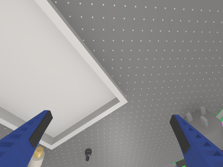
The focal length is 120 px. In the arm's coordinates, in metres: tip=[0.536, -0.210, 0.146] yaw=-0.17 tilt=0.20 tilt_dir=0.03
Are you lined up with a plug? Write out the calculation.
Plug: pixel (37, 158)
Spot straight below the gripper: (104, 84)
Offset right in the picture: about -0.103 m
Offset up in the picture: about -0.110 m
Picture right, in the arm's axes = (cos(yaw), sin(yaw)) = (cos(-0.17), sin(-0.17)) = (0.986, -0.169)
Picture up, in the arm's axes = (-sin(yaw), cos(yaw)) = (0.169, 0.986)
Move = offset right * picture right + offset up * picture up = -0.103 * (0.986, -0.169) + (-0.110) * (0.169, 0.986) = (-0.120, -0.091) m
New position = tip + move = (0.536, -0.210) + (-0.120, -0.091) = (0.416, -0.301) m
Length of the move = sqrt((-0.120)^2 + (-0.091)^2) = 0.151 m
Lined up (within 0.02 m)? 0.151 >= 0.02, so no
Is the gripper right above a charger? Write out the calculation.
Charger: pixel (203, 126)
Spot straight below the gripper: (104, 84)
Offset right in the picture: about 0.145 m
Offset up in the picture: about -0.068 m
Picture right, in the arm's axes = (cos(yaw), sin(yaw)) = (cos(-0.17), sin(-0.17)) = (0.986, -0.169)
Picture up, in the arm's axes = (-sin(yaw), cos(yaw)) = (0.169, 0.986)
Move = offset right * picture right + offset up * picture up = 0.145 * (0.986, -0.169) + (-0.068) * (0.169, 0.986) = (0.131, -0.092) m
New position = tip + move = (0.536, -0.210) + (0.131, -0.092) = (0.667, -0.302) m
Length of the move = sqrt(0.131^2 + (-0.092)^2) = 0.160 m
Lined up (within 0.02 m)? 0.160 >= 0.02, so no
